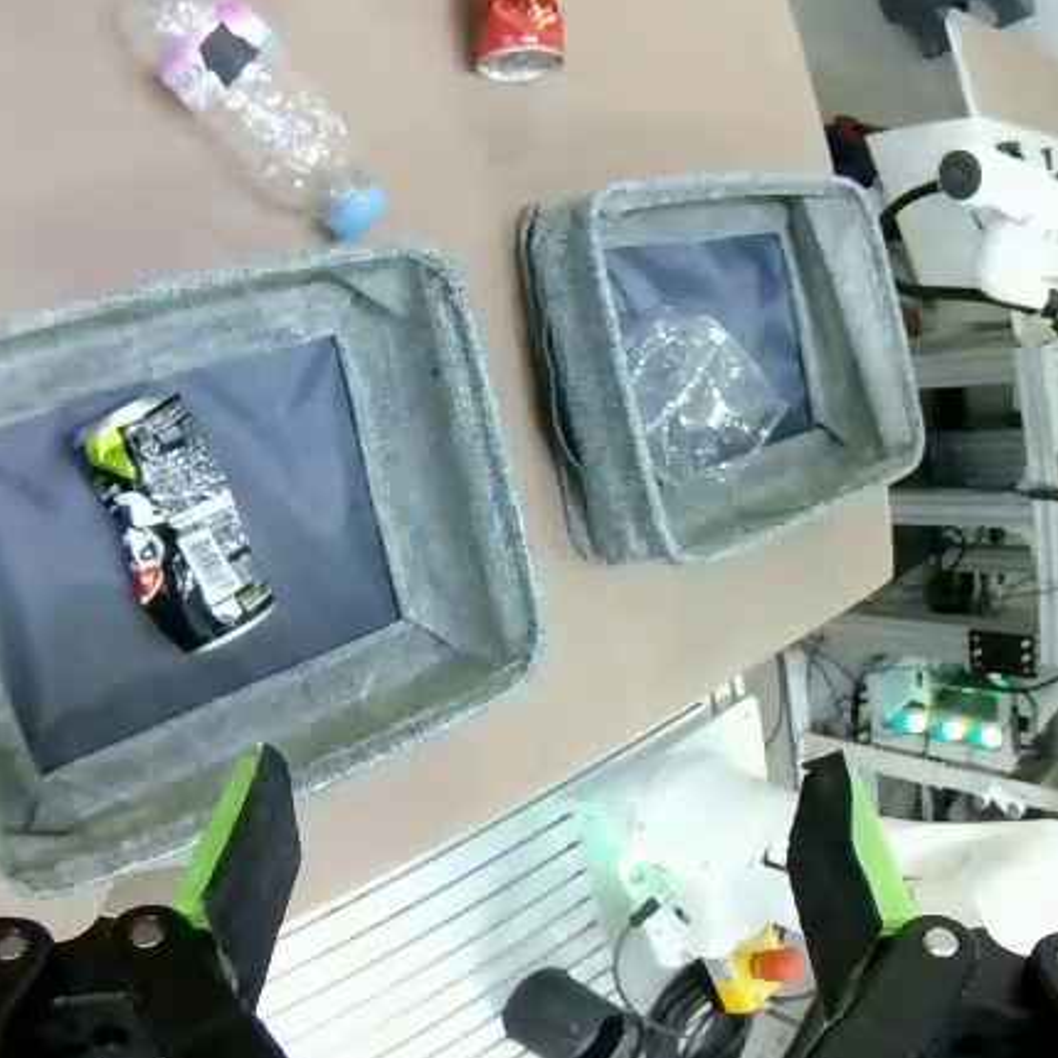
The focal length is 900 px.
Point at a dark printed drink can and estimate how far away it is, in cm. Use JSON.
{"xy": [151, 469], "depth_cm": 36.2}
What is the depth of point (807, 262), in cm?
54.2
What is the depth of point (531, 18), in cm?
40.4
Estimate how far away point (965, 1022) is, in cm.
8.5
